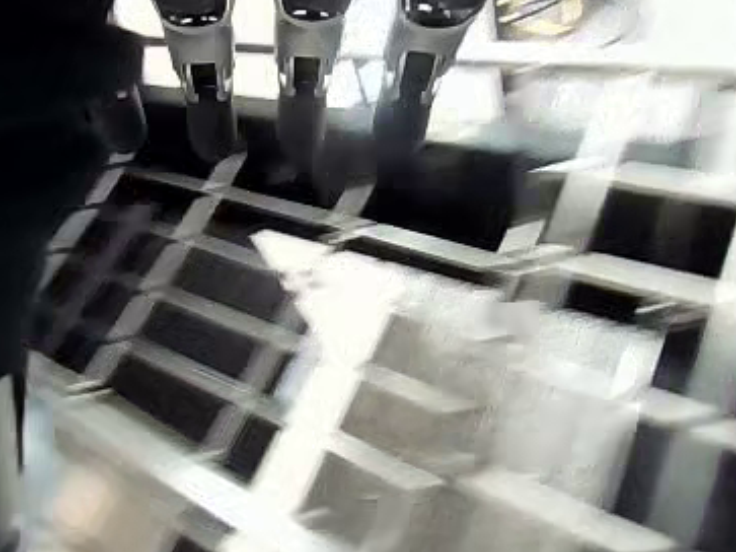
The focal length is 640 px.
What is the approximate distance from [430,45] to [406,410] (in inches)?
2.86

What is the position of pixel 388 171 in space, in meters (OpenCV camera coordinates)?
(0.005, -0.027, 0.167)

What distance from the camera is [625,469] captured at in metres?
0.10

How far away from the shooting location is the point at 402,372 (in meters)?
0.13

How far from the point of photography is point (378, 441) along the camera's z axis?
0.13 m

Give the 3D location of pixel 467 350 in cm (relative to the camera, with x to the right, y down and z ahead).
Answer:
(1.8, 1.4, 13.1)

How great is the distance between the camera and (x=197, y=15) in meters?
0.12

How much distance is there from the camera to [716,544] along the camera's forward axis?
93 millimetres

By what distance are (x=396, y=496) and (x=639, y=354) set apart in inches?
2.00

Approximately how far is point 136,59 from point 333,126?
0.386 ft

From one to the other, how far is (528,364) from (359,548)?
0.06 meters

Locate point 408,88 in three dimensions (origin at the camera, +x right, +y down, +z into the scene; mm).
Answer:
(9, -42, 143)

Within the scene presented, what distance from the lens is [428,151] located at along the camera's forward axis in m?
0.16

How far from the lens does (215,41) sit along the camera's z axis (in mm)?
131

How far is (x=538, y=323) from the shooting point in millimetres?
131

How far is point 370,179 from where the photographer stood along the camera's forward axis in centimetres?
17.3
